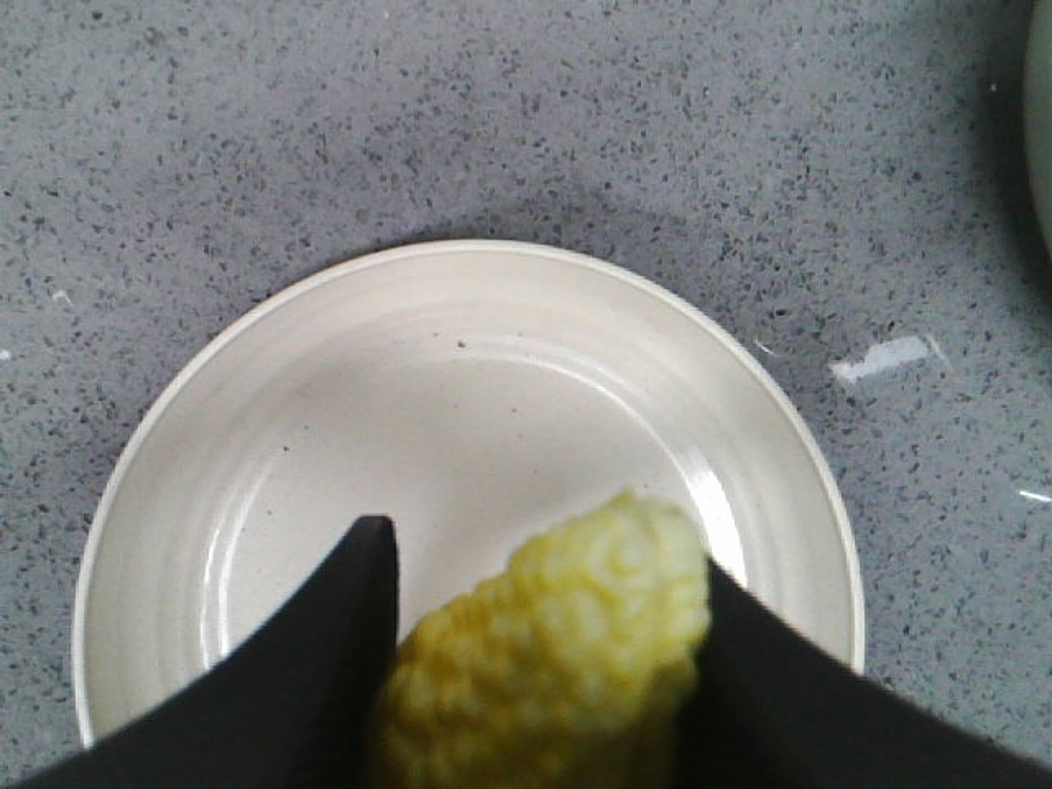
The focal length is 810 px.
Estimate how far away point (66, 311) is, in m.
0.220
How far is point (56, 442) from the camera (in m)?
0.219
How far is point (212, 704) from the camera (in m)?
0.069
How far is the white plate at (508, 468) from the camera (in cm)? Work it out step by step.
Actual size ≈ 17.7 cm
Edges: (99, 508), (810, 440)
Size in pixels = √((810 - 99)² + (508 - 440)²) = 714 px
Distance = focal length × actual size / size in pixels = 810 × 17.7 / 714 = 20.1 cm
